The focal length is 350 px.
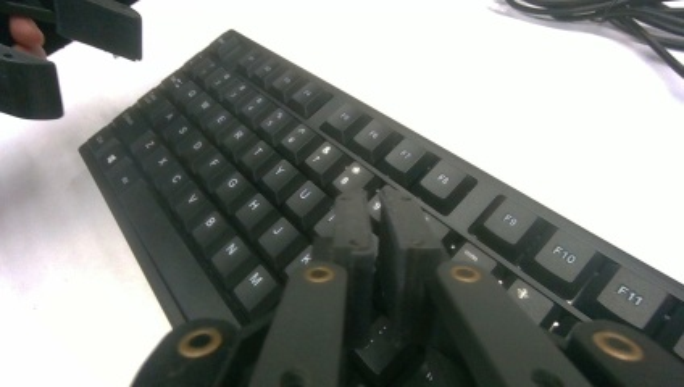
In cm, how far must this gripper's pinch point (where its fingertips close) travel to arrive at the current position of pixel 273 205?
6.0

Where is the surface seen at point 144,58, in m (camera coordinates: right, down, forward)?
(-0.162, -0.111, 0.287)

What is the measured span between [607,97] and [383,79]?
0.363 ft

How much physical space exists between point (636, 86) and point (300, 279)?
0.186 meters

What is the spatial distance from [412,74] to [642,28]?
111 millimetres

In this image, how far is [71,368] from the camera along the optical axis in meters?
0.155

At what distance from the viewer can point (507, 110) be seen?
0.565ft

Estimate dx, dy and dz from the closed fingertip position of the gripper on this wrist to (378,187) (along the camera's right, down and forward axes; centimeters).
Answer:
(0.6, -0.9, 3.1)

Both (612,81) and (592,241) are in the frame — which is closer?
(592,241)

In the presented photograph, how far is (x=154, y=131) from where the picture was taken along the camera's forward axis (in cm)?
20.5

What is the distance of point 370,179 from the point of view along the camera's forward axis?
143mm

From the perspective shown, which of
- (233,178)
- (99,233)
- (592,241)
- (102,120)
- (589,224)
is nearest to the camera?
(592,241)

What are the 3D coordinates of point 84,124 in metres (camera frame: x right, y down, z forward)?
(-0.188, -0.050, 0.255)

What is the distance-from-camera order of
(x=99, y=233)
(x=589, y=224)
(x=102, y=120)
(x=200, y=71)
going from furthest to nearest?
(x=102, y=120) → (x=200, y=71) → (x=99, y=233) → (x=589, y=224)

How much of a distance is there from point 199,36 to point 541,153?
0.267 m

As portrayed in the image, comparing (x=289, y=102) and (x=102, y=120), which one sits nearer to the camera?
(x=289, y=102)

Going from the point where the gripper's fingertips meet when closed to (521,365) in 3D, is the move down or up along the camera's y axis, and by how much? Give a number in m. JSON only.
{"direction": "down", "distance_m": 0.016}

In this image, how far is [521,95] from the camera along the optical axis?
0.175 meters

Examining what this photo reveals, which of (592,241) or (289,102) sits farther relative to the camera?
(289,102)

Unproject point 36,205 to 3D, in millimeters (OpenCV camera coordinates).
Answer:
(-193, 8, 220)

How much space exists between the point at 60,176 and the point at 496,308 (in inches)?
10.79

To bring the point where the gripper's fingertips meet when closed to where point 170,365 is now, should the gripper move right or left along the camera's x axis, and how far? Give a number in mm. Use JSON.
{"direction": "left", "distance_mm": 34}

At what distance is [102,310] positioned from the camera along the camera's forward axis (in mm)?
167

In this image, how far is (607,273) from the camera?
0.104 metres

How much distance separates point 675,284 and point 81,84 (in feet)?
1.253

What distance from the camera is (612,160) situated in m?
0.146

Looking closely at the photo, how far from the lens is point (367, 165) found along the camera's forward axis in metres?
0.151
